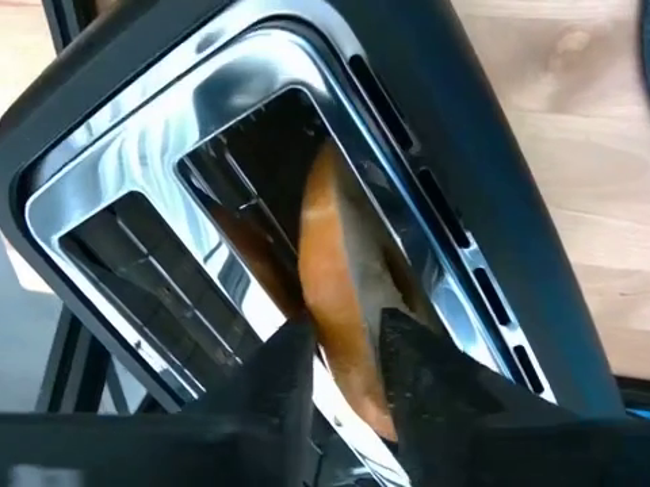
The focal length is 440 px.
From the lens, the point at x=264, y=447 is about 0.045 m away.
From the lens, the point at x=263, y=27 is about 0.074 m away.
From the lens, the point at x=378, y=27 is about 0.072 m away.
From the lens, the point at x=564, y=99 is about 0.247 m away.
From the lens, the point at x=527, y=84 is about 0.245 m away.
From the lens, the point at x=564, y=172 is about 0.272 m away.
